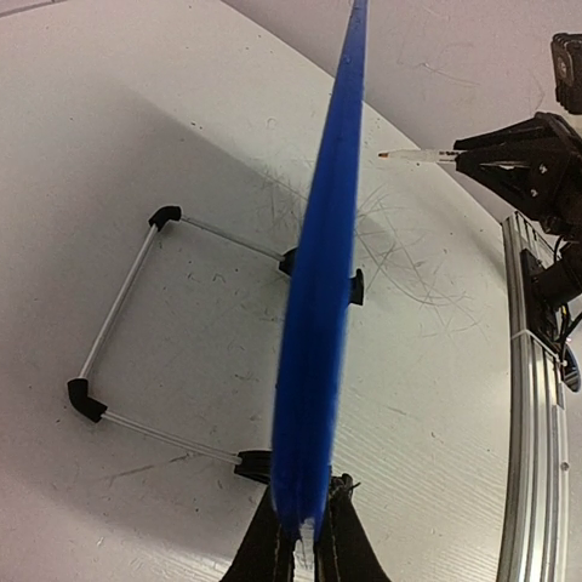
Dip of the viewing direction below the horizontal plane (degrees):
45
